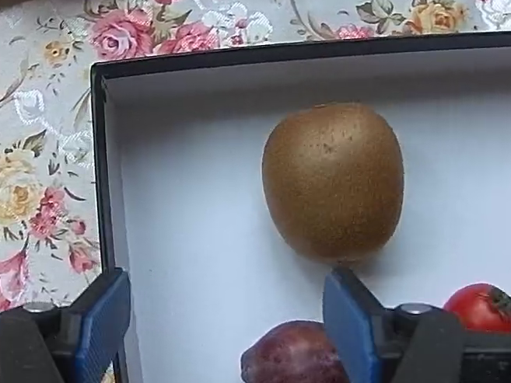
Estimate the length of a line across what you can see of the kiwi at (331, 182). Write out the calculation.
Actual size ~ 5.1 cm
Edge pixels: (263, 182), (403, 182)
Apparent size = 403 - 263 = 140 px
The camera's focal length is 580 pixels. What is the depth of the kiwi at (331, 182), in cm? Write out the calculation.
Distance from the camera = focal length * actual size / apparent size = 580 * 5.1 / 140 = 21.1 cm
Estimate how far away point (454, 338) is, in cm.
8.8
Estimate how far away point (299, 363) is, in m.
0.193
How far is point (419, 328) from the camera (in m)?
0.094
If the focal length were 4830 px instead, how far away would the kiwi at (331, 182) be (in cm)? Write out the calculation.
Distance from the camera = focal length * actual size / apparent size = 4830 * 5.1 / 140 = 175.9 cm
